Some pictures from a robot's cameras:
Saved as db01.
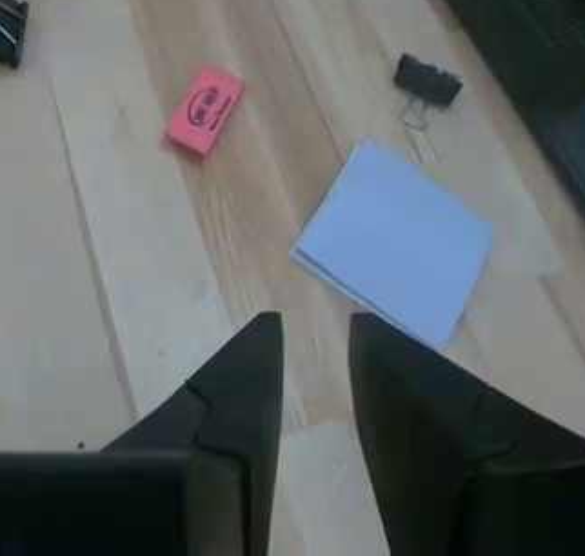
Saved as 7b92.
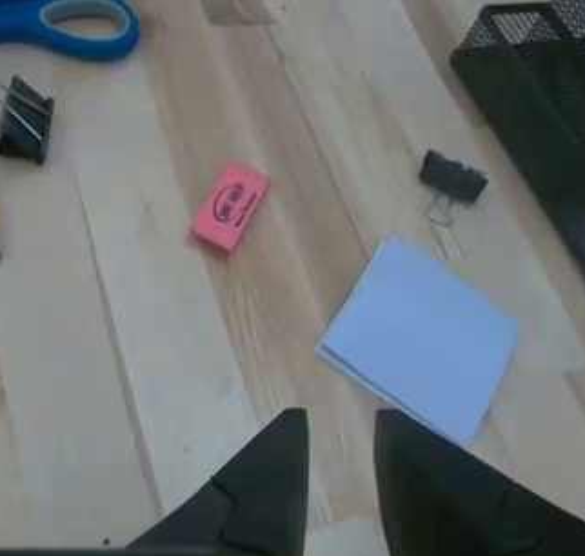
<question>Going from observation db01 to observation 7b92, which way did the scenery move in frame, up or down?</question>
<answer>down</answer>
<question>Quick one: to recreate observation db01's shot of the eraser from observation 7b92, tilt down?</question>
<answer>yes</answer>
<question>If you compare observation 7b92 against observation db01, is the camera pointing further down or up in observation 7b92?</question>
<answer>up</answer>
